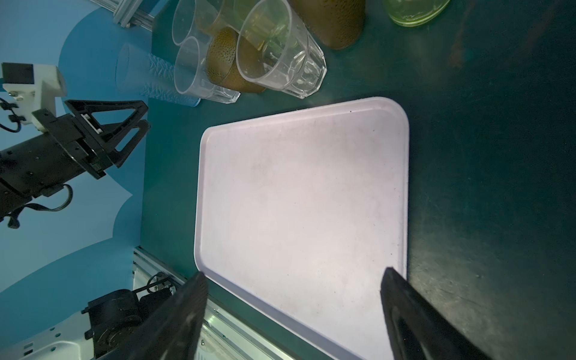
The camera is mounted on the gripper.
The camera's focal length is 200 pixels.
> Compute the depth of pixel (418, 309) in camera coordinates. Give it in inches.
roughly 2.8 inches
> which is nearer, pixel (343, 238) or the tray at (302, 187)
pixel (343, 238)
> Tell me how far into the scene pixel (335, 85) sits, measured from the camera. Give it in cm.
roughly 25.7 centimetres
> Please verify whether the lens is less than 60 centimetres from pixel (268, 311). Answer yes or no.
yes
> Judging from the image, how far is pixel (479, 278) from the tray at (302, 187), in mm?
roughly 186 millimetres
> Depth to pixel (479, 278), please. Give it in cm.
roughly 16.6 centimetres
